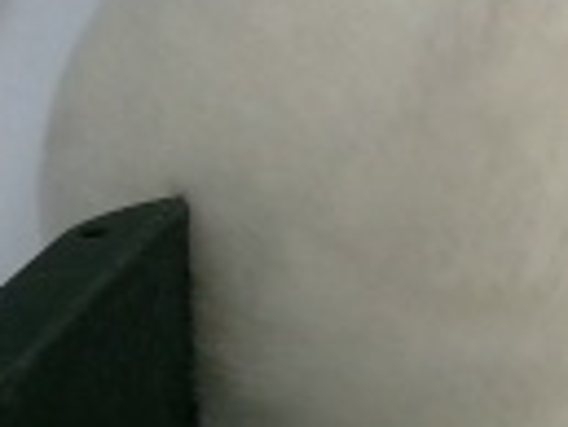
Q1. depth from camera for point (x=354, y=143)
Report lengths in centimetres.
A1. 9.2 cm

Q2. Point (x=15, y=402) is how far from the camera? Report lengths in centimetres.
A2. 6.6 cm

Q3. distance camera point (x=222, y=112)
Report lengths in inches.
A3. 3.9 in

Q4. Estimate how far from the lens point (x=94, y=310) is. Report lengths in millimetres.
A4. 78 mm

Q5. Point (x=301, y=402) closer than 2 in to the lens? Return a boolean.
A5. false

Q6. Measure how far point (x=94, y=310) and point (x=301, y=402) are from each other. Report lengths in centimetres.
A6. 2.6 cm

